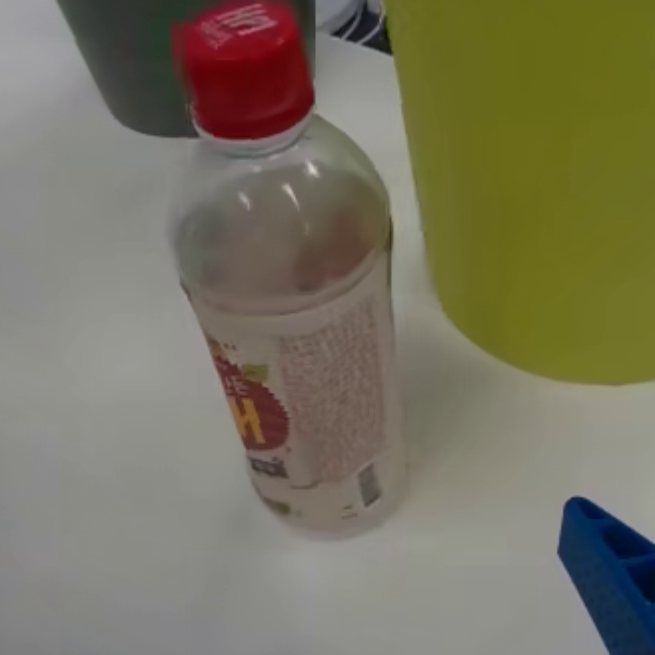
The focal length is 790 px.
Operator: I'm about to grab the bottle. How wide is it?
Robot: 6.0 cm.
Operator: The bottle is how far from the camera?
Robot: 20.9 cm.
